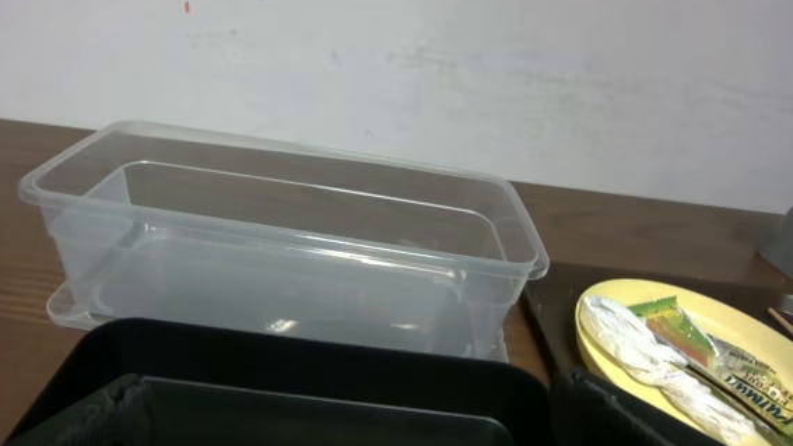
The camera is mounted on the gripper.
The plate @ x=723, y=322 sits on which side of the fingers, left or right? right
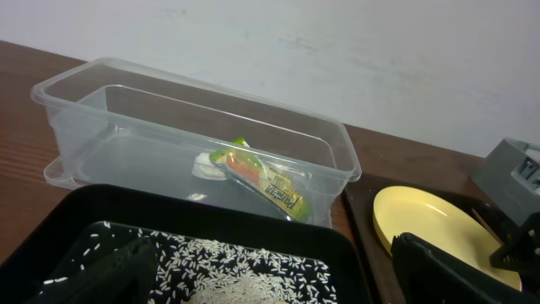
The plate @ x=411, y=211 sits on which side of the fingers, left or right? right
